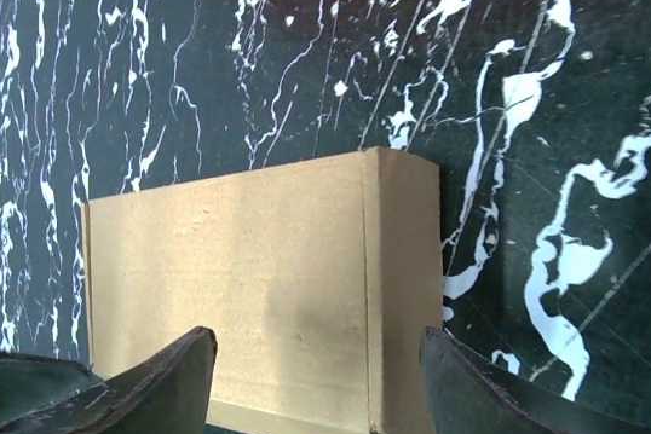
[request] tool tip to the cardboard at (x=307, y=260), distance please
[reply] 3.0 cm
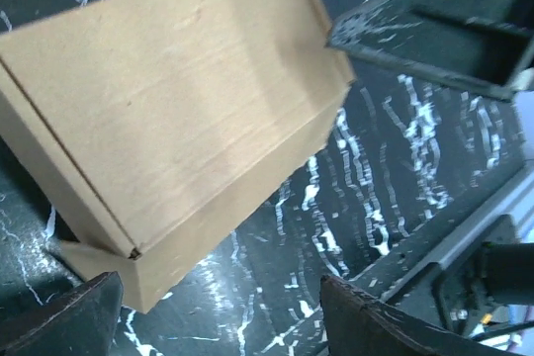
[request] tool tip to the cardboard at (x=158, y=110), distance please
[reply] 7.6 cm
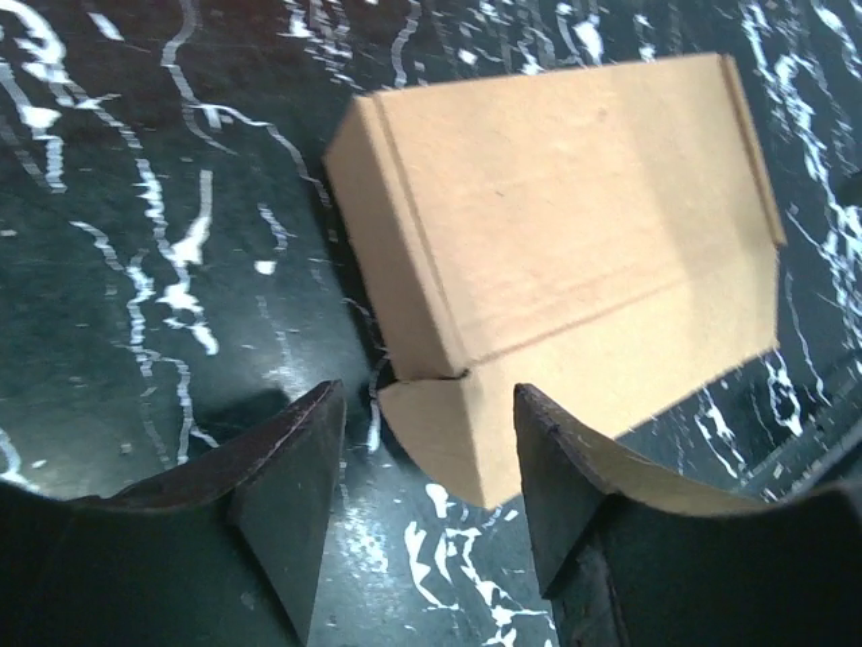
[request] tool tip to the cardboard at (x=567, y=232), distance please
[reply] 8.1 cm
